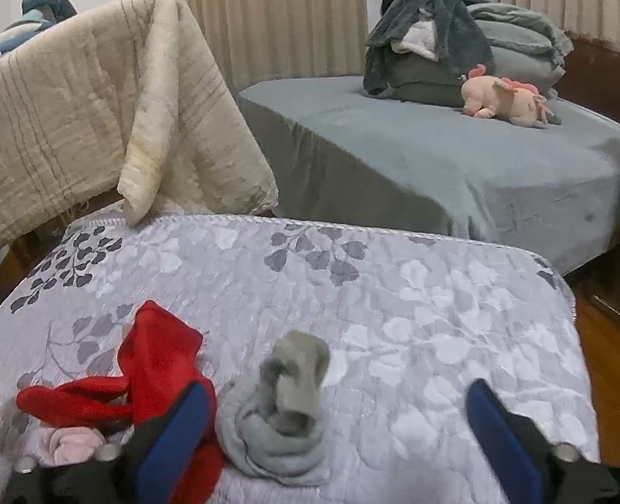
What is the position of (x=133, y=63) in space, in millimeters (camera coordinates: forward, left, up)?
(341, 232, 252)

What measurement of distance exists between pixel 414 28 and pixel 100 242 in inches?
48.40

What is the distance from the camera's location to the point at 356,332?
8.04 inches

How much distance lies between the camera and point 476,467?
0.120 metres

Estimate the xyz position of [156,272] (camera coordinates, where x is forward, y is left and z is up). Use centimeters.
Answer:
(28.1, 14.0, -1.5)

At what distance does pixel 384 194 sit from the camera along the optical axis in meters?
0.603

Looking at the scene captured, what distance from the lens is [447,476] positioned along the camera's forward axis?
0.394 feet

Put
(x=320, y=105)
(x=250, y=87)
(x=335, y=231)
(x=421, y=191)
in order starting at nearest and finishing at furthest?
1. (x=335, y=231)
2. (x=421, y=191)
3. (x=320, y=105)
4. (x=250, y=87)

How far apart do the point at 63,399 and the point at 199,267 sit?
0.168 meters

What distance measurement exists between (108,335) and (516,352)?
291 mm

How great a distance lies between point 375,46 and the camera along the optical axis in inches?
44.87

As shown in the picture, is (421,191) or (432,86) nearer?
(421,191)

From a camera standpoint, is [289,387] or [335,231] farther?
[335,231]

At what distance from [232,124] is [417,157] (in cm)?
32.6

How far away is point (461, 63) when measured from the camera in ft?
3.184

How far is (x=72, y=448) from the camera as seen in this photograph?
0.118 metres

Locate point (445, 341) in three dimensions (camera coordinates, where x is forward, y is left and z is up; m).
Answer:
(0.187, -0.083, -0.054)

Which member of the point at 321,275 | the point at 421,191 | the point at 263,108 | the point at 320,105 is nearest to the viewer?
the point at 321,275

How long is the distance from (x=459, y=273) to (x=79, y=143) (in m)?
0.479

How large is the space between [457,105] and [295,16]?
160.0cm

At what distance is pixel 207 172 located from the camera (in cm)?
48.8

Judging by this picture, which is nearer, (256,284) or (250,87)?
(256,284)

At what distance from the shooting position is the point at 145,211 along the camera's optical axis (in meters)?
0.338
